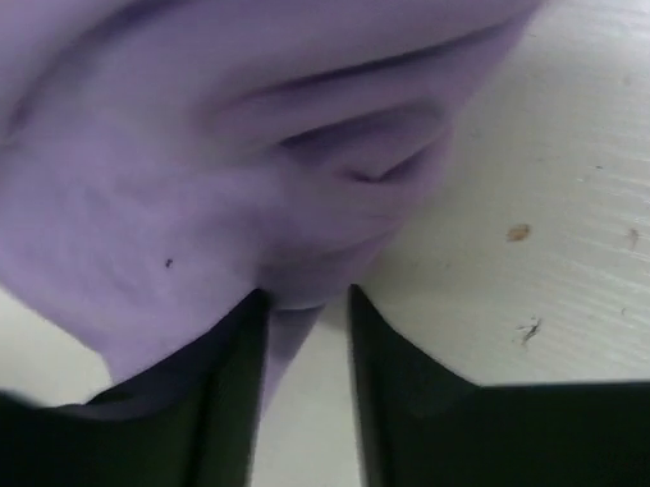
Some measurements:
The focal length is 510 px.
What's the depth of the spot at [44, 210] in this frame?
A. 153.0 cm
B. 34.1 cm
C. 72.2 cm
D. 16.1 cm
D.
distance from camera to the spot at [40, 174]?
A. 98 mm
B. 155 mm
B.
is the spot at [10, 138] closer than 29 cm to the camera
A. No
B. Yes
B.
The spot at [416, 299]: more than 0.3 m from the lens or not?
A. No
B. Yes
A.
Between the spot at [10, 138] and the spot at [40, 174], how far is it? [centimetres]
1.3 cm.
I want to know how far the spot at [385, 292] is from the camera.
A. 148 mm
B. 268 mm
A.
